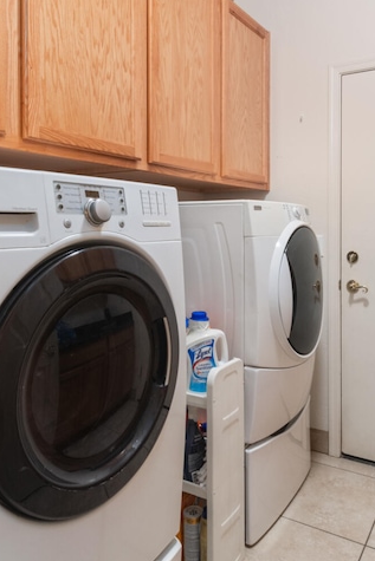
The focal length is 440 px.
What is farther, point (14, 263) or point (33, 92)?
point (33, 92)

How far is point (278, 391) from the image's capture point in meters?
1.71

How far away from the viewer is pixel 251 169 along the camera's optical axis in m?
2.20

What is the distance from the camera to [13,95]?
3.85 feet

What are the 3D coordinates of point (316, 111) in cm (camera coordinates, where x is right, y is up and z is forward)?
(68, 89, 219)

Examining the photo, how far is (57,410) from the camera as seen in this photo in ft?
2.78

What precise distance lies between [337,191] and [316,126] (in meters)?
0.37

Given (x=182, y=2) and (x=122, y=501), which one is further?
(x=182, y=2)

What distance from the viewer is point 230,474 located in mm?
1530

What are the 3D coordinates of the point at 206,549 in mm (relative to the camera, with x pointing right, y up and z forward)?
(74, -891, 1500)

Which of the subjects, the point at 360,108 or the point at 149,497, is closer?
the point at 149,497

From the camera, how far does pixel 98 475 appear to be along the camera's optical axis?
3.00 feet

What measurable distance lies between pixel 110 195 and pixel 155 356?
0.39 metres

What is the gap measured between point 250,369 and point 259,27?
1772 mm

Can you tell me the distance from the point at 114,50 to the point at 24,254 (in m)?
0.96

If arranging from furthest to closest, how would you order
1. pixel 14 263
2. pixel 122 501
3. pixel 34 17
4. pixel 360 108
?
pixel 360 108 → pixel 34 17 → pixel 122 501 → pixel 14 263

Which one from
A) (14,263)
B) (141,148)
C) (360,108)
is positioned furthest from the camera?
(360,108)

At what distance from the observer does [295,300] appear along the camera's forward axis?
5.64ft

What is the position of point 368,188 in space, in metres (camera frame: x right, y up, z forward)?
(0.91, 0.46, 2.07)

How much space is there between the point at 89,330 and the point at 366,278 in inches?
64.9

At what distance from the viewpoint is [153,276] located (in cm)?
100

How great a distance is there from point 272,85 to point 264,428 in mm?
1770

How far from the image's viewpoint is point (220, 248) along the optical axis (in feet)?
5.41
